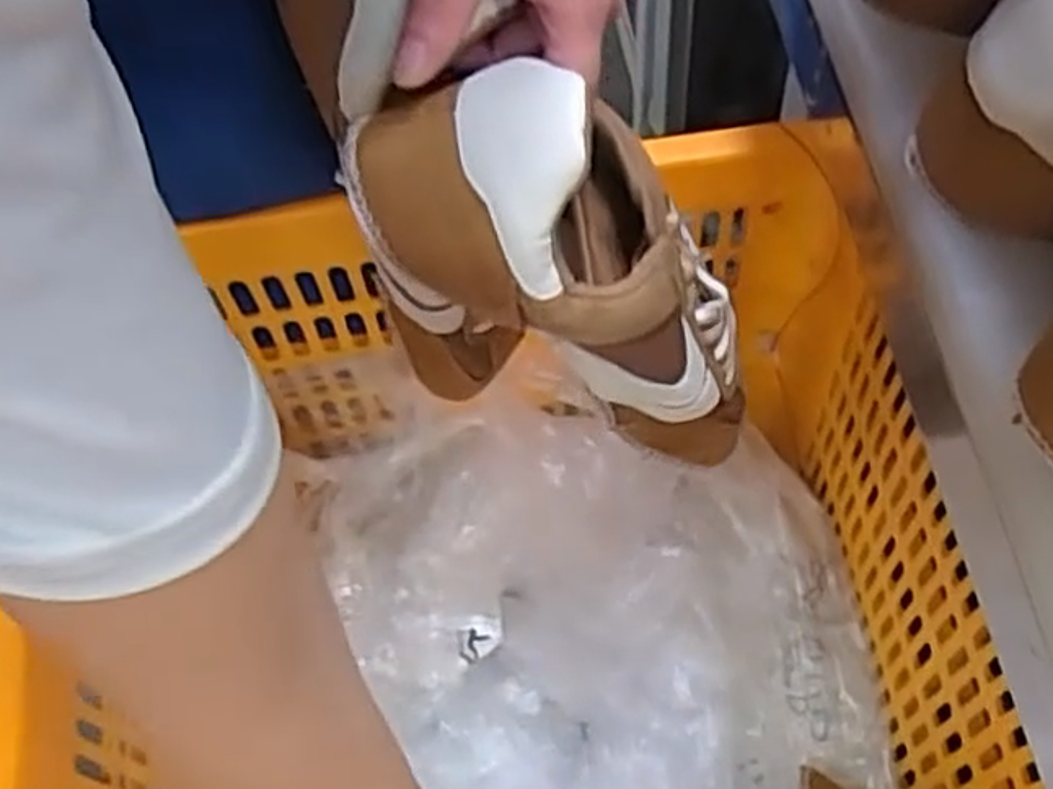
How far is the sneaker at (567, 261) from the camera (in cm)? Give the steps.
Opposite edges: (352, 126), (733, 448)
Actual size parallel to the image plane ≈ 19.3 cm
Size in the image = √((733 − 352)² + (448 − 126)²) = 499 px
Focal length ≈ 1060 px
Depth = focal length × actual size ÷ size in the image = 1060 × 19.3 ÷ 499 = 41.0 cm
